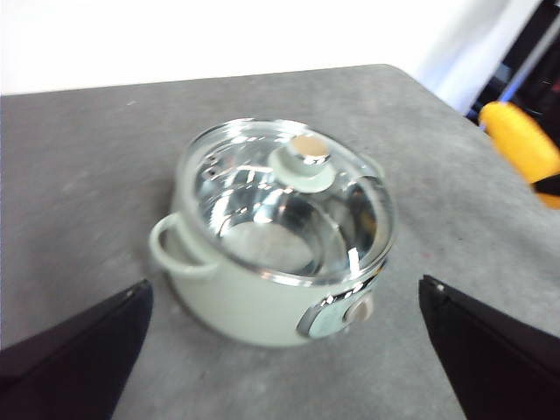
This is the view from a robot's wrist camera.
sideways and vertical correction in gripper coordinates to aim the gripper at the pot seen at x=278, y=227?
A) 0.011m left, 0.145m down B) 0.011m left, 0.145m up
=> A)
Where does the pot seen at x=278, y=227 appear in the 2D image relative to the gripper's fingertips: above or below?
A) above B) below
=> A)
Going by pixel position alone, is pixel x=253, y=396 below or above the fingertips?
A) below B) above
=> A)
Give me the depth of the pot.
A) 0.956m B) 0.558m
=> B)
